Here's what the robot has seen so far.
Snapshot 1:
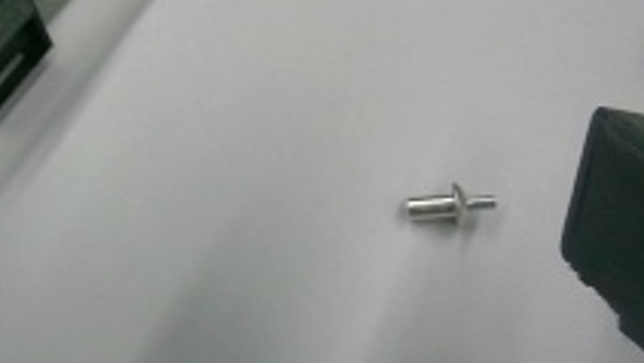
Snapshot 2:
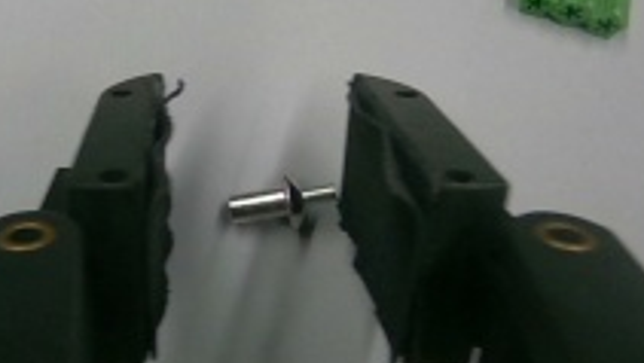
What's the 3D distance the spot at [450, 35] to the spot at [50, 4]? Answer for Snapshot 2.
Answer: 7.7 centimetres
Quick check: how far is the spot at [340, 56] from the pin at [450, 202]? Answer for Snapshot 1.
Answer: 4.8 centimetres
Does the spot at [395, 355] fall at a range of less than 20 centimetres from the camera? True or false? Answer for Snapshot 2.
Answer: true
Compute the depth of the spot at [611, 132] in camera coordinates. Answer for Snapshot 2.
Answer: 12.7 centimetres
